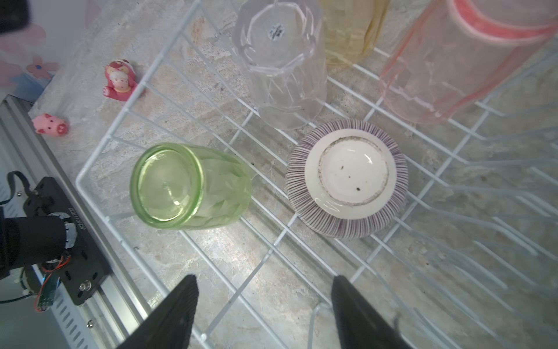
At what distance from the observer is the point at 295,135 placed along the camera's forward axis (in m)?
0.24

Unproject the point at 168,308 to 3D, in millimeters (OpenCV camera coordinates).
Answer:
(-35, 46, 72)

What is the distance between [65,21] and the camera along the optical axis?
379 millimetres

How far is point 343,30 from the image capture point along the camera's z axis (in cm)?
17.5

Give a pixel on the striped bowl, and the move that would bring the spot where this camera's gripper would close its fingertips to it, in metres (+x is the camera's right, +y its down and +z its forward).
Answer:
(347,181), offset (0.066, -0.045, 0.057)

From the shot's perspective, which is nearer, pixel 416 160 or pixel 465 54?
pixel 465 54

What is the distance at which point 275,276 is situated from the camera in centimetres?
23.2

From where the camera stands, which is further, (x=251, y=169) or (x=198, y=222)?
(x=251, y=169)

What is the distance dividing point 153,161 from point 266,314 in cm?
20.2

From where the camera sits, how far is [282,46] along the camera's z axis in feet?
0.46

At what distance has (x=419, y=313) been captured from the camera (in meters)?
0.20

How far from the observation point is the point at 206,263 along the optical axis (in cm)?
25.4

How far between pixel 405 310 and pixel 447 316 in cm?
3.7

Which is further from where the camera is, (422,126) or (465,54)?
(422,126)

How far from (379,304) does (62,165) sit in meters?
0.50

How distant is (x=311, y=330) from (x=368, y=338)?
19.1 cm

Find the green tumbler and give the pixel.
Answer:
(187,186)

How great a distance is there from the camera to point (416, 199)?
184 millimetres

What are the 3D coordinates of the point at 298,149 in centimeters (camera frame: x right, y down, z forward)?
(3.3, -2.2, 18.8)
